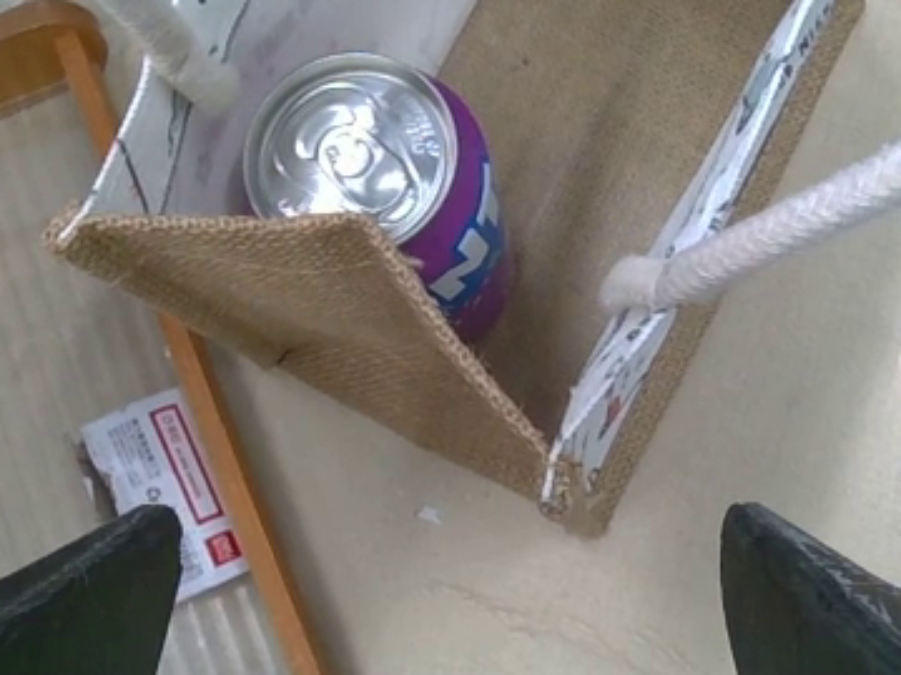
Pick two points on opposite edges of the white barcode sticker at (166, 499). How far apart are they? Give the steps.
Real span ≈ 6.7 cm
Endpoints: (126, 406), (204, 588)
Span in the image = √((204 - 126)² + (588 - 406)²) = 198 px
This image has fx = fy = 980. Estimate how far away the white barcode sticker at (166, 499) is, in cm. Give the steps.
Distance = focal length · real span / span in the image = 980 · 6.7 / 198 = 33.2 cm
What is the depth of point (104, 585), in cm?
12.0
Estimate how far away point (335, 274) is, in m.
0.215
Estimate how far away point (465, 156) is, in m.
0.242
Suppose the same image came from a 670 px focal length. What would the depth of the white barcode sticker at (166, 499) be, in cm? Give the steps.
Distance = focal length · real span / span in the image = 670 · 6.7 / 198 = 22.7 cm
